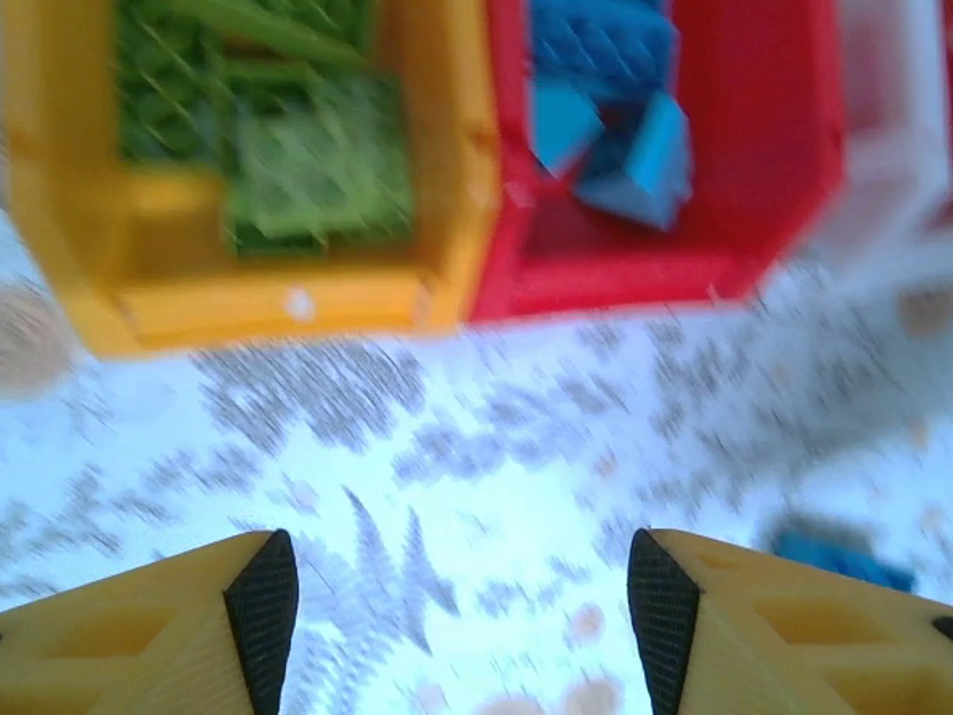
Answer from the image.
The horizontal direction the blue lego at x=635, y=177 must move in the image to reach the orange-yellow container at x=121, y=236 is left.
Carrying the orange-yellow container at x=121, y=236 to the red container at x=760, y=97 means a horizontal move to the right in the frame.
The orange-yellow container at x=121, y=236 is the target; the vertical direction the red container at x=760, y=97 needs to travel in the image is down.
